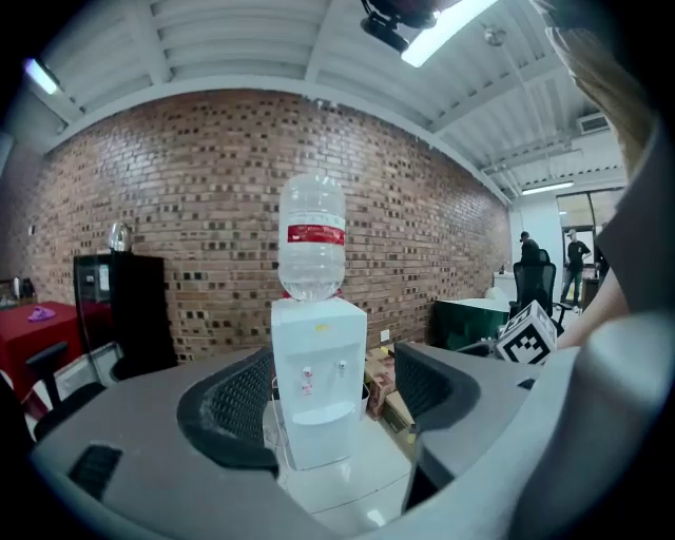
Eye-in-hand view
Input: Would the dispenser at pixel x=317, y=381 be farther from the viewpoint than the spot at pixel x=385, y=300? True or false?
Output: false
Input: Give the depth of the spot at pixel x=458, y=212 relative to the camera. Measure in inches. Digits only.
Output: 65.1
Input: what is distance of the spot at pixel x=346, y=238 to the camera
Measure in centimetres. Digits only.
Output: 109.6
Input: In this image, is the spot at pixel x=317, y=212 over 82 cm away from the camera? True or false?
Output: false
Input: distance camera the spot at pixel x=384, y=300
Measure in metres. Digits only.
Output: 1.236
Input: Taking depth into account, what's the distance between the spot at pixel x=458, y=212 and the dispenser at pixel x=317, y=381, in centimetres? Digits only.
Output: 227.5
